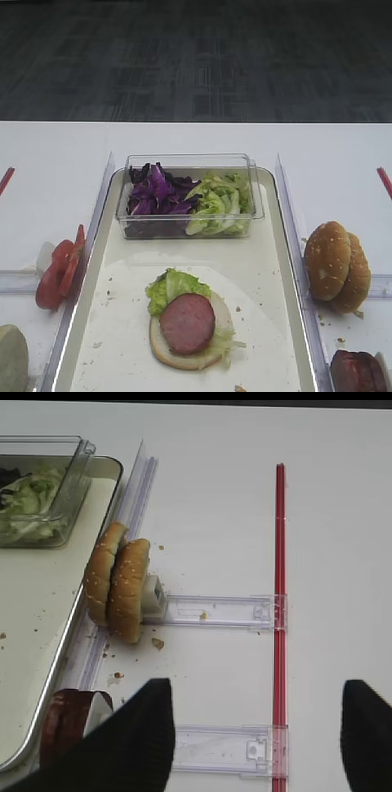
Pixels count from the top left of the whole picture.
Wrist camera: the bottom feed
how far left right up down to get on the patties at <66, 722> Left by 127mm, down by 109mm.
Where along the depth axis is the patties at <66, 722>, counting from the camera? Roughly 285mm.
